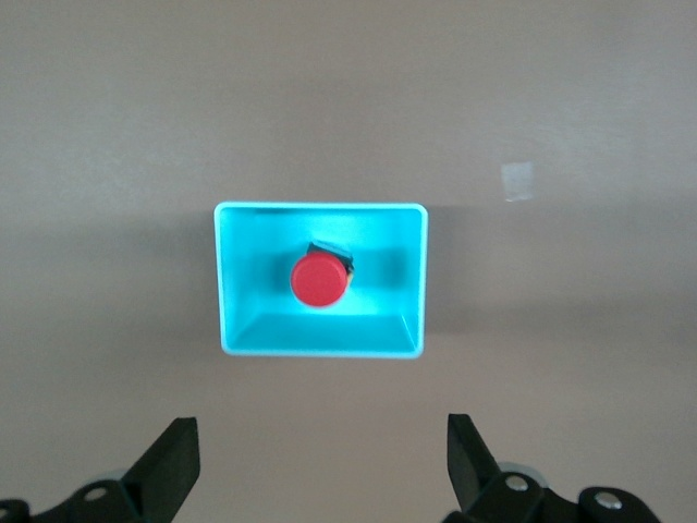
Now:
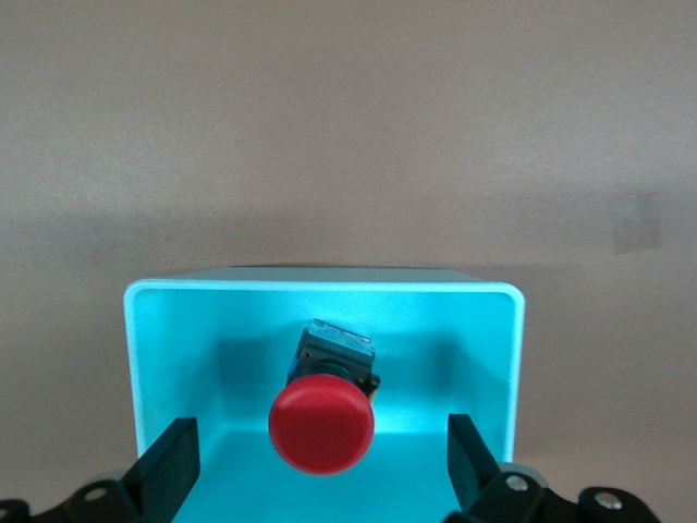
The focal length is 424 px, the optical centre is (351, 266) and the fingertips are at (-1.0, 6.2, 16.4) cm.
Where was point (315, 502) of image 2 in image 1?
[315, 341]
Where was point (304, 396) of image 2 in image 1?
[310, 263]
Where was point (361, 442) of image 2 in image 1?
[339, 289]
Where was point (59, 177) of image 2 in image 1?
[159, 152]
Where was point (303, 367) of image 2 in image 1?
[309, 254]
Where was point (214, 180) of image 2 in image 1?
[254, 153]
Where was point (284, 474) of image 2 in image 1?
[297, 331]
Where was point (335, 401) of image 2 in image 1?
[327, 266]
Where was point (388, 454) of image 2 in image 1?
[361, 324]
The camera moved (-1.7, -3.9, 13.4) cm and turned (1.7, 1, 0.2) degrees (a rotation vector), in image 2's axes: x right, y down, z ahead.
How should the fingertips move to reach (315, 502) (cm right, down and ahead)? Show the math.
In image 1: (315, 341)
Lens distortion: small
Without the rotation = (315, 341) rotated by (-1.7, -1, -0.2) degrees = (308, 354)
Disparity in y = 354 - 502 = -148 px
Pixels from centre = 354 - 266 = 88 px
Depth = (focal length × move down - pixels from centre × move ahead) / disparity = (424 × (-3.9) - 88 × 13.4) / (-148) = (-1653.6 - 1179.2) / (-148) = -2832.8 / (-148) = 19.1 cm
Right of the camera ≈ -1.7 cm
Down from the camera ≈ 10.8 cm
From the fingertips = (right, down, depth) - fingertips = (-1.7, 10.8, 19.1) - (-1.0, 6.2, 16.4) = (-0.7, 4.6, 2.7) cm
Between the fingers? no
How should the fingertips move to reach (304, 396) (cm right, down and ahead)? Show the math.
In image 1: (310, 263)
Lens distortion: small
Without the rotation = (310, 263) rotated by (-1.7, -1, -0.2) degrees = (303, 276)
Disparity in y = 276 - 396 = -120 px
Pixels from centre = 276 - 266 = 10 px
Depth = (focal length × move down - pixels from centre × move ahead) / disparity = (424 × (-3.9) - 10 × 13.4) / (-120) = (-1653.6 - 134) / (-120) = -1787.6 / (-120) = 14.9 cm
Right of the camera = (x - centre x) × depth / focal length = (304 - 351) × 14.9 / 424 = -1.7 cm
Down from the camera = (y - centre y) × depth / focal length = (396 - 266) × 14.9 / 424 = 4.6 cm
From the fingertips = (right, down, depth) - fingertips = (-1.7, 4.6, 14.9) - (-1.0, 6.2, 16.4) = (-0.7, -1.6, -1.5) cm
Between the fingers? no
